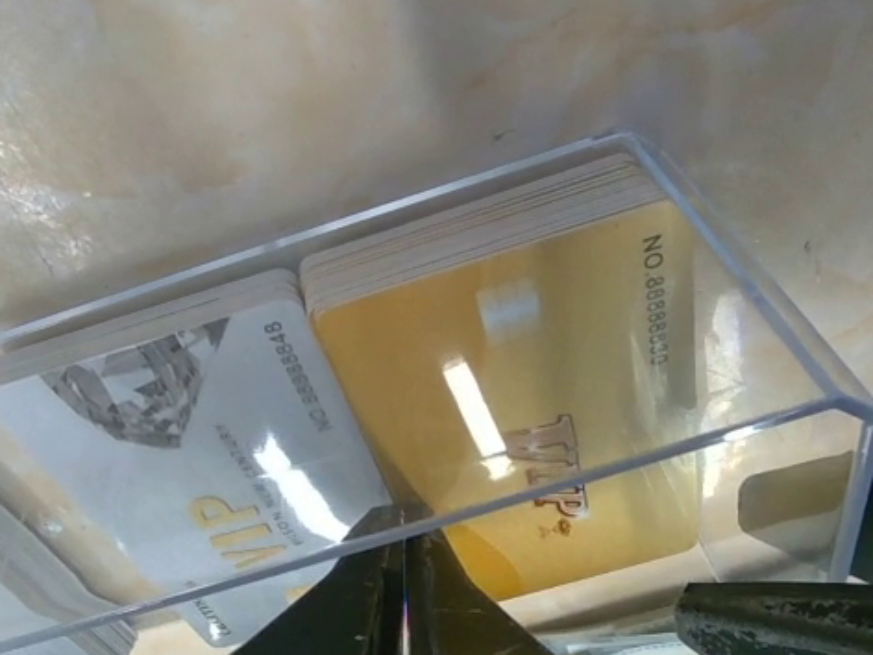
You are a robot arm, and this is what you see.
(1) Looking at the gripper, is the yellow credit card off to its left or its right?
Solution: right
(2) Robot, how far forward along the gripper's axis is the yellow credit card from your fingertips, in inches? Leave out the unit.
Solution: 0.2
